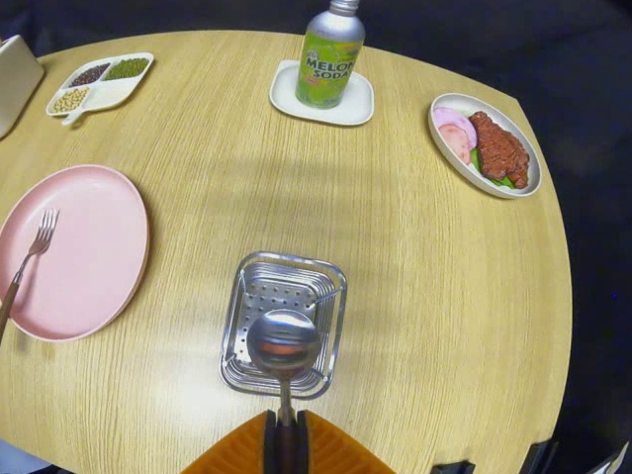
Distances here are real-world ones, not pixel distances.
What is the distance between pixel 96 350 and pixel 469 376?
15.29 inches

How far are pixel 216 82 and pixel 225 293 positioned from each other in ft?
1.091

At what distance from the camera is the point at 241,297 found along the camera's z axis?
27.5 cm

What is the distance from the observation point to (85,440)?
19.7cm

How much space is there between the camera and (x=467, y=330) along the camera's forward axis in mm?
313

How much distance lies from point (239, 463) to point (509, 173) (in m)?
0.454

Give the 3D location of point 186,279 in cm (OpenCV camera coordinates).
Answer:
(-12.3, 4.4, 28.8)

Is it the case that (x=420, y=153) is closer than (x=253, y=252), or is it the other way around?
(x=253, y=252)

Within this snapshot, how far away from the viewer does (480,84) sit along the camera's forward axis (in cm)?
49.9

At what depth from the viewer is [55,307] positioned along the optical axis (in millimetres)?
245

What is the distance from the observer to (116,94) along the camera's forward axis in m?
0.346

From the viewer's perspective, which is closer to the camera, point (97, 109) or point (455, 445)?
point (455, 445)

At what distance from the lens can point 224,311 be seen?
0.282 meters

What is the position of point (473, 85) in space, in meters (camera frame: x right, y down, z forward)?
(0.296, -0.336, 0.491)

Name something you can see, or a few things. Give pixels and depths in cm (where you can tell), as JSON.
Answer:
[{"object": "pink plate", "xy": [73, 251], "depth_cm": 27.1}, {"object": "wooden table", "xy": [417, 311], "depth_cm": 31.1}, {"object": "green soda bottle", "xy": [329, 53], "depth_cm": 28.6}, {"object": "white square coaster", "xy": [353, 109], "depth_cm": 39.6}, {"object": "small white divided dish", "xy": [99, 85], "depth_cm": 34.7}, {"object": "fork", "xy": [5, 313]}]

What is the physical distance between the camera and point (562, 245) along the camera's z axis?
389 mm

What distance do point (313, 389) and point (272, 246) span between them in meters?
0.161

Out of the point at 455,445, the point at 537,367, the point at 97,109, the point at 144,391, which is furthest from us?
the point at 97,109
